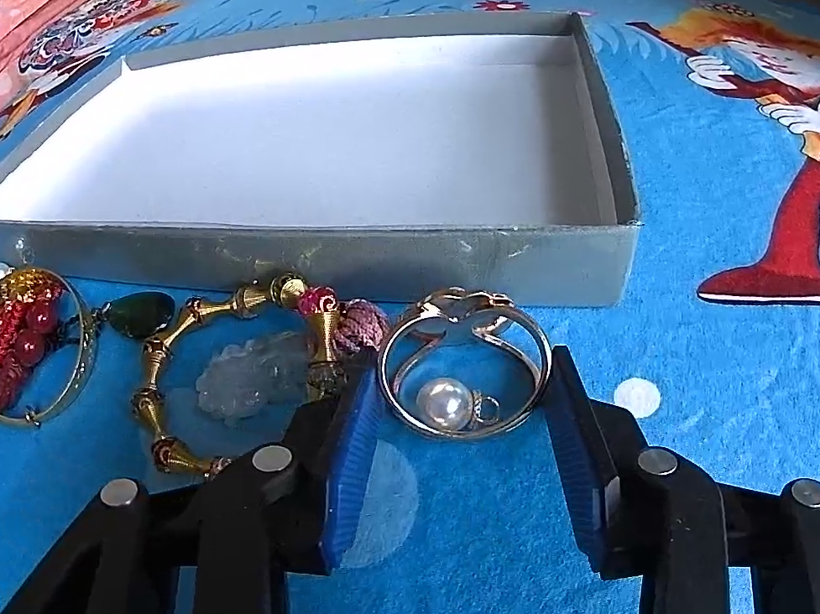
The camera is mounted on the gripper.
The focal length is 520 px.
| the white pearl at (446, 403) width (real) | 14 mm |
